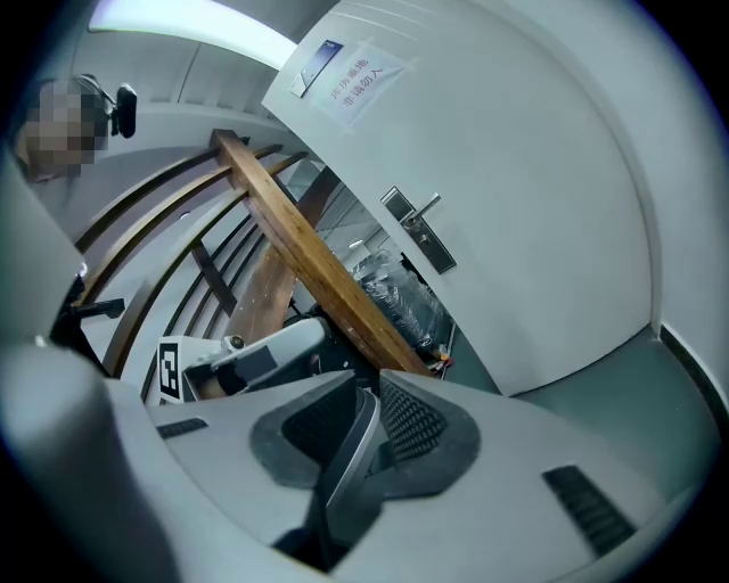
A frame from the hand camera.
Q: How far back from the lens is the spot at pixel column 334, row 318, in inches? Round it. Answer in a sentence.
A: The picture puts the spot at pixel column 334, row 318 at a depth of 32 inches.
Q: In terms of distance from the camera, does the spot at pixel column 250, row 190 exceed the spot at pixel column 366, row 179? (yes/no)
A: Yes
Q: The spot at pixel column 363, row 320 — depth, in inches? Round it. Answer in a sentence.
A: The picture puts the spot at pixel column 363, row 320 at a depth of 29 inches.
